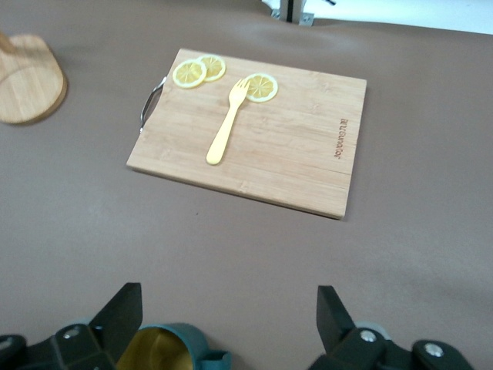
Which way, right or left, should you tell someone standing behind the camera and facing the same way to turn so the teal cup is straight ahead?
Left.
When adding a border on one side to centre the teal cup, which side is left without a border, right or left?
Right.
